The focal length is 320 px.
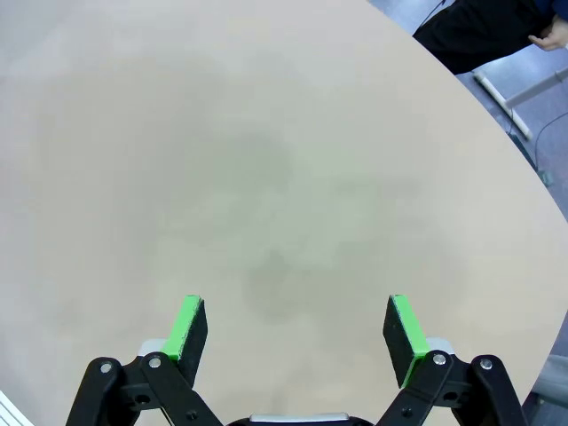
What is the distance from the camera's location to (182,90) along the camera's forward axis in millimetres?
265

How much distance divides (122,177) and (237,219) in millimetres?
106

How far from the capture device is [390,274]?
0.279 metres

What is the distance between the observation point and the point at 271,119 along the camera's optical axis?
276 millimetres

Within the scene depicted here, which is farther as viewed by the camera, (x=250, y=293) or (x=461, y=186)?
(x=461, y=186)

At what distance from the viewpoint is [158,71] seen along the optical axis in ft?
0.863

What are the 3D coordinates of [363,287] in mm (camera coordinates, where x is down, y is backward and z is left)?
(58, -273, -68)

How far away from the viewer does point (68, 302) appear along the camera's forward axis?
8.97 inches

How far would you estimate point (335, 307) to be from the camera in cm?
26.7

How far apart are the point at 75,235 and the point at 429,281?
1.068 feet

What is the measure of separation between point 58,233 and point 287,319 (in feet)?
0.705

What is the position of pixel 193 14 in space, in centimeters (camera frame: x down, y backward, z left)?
(-21.3, -27.6, 9.5)

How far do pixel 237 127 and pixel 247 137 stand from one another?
0.041 feet

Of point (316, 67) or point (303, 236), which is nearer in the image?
point (303, 236)

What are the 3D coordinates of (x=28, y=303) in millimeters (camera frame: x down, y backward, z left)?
(76, -219, 234)

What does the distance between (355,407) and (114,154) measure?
314mm

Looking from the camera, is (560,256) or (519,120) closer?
(560,256)

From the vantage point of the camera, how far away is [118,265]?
0.240 metres

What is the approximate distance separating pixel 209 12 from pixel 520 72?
2223mm

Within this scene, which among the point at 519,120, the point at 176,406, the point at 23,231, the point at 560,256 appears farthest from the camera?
the point at 519,120

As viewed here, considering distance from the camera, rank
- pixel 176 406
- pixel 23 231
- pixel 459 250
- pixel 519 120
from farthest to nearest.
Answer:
pixel 519 120 > pixel 459 250 > pixel 23 231 > pixel 176 406

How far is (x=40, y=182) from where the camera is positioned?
0.233 meters

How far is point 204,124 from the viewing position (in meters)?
0.265
